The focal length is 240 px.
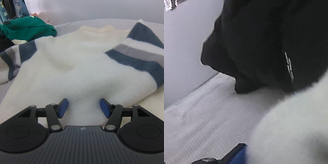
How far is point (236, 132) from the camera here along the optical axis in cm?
30.8

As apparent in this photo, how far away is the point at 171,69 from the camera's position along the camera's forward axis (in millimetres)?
1823

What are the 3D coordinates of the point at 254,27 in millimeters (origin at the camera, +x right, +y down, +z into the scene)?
(9, -65, 275)

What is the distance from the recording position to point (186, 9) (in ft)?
5.78

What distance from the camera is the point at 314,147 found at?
12.5 centimetres

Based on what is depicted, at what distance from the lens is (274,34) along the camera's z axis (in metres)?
0.26

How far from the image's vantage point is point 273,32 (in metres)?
0.26

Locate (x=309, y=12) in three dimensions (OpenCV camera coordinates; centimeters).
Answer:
(6.0, -6.8, 21.7)

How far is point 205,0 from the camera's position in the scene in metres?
1.80

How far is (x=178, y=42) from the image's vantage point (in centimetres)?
179.8

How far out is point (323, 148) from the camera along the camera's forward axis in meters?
0.12
